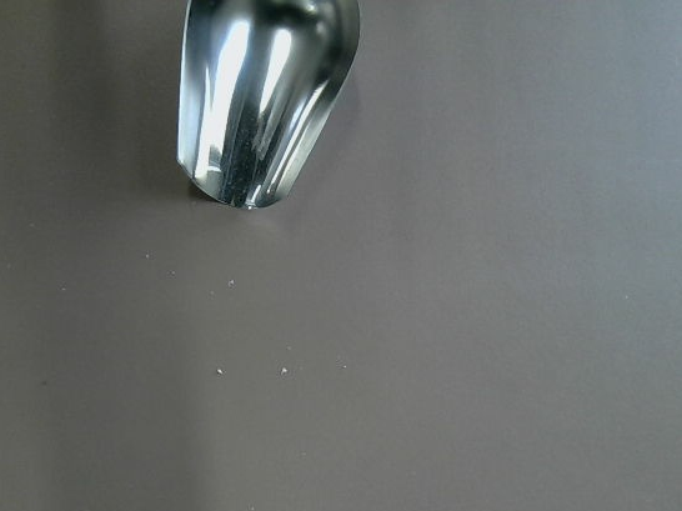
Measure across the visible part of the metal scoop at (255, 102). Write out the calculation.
Actual size ≈ 8.9 cm
Edges: (179, 101), (334, 105)
Size in pixels = sqrt((334 - 179)^2 + (105 - 101)^2) = 155 px
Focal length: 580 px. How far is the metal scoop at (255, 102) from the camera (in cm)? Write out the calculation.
Distance from the camera = focal length * actual size / size in pixels = 580 * 8.9 / 155 = 33.3 cm
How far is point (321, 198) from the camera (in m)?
0.36
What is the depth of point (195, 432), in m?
0.36
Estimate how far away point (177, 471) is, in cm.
35.6
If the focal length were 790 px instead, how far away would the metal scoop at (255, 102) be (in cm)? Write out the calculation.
Distance from the camera = focal length * actual size / size in pixels = 790 * 8.9 / 155 = 45.4 cm
